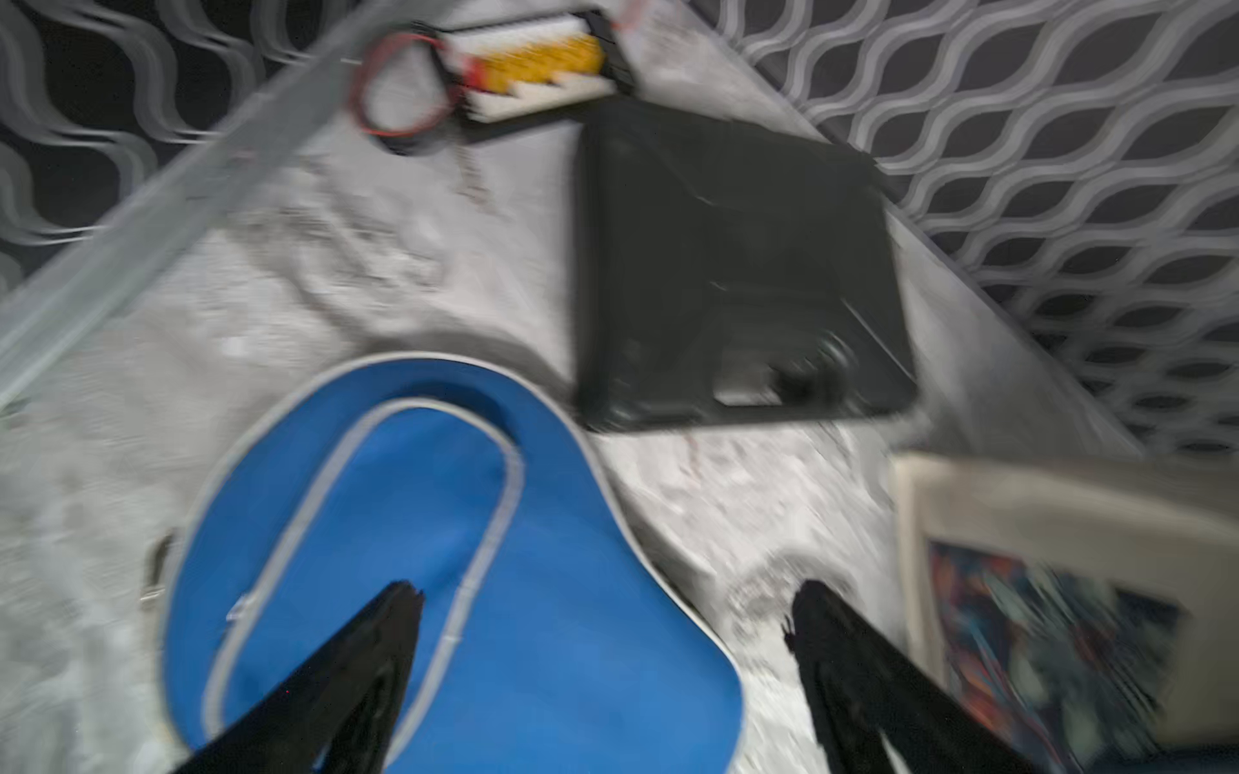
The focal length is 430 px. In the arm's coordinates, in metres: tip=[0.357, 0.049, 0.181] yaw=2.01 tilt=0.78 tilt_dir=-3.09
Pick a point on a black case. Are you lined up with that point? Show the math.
Black case: at (737, 288)
Spot straight below the gripper: (520, 542)
Error right in the image ≈ 0.118 m
Error up in the image ≈ 0.132 m
Image right, in the arm's axes = (cos(yaw), sin(yaw)) = (cos(2.01), sin(2.01)) = (-0.425, 0.905)
Image up, in the arm's axes = (-sin(yaw), cos(yaw)) = (-0.905, -0.425)
Move = error right × image right + error up × image up = 0.118 × (-0.425, 0.905) + 0.132 × (-0.905, -0.425) = (-0.170, 0.051) m
Target = tip + move = (0.357, 0.049) + (-0.170, 0.051) = (0.187, 0.100) m
Length of the move = √((-0.170)² + 0.051²) = 0.177 m
Lined up (within 0.02 m)? 0.177 ≥ 0.02, so no
